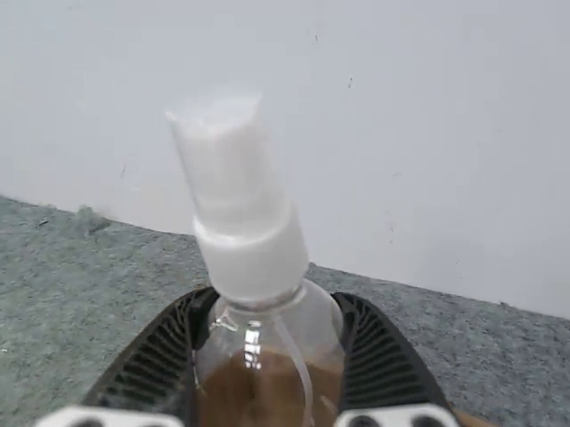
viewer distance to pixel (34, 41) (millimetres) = 335
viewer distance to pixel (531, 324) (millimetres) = 238
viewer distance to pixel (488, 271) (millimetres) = 251
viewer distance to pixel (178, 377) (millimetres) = 88
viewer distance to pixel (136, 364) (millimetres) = 87
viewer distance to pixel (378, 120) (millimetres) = 244
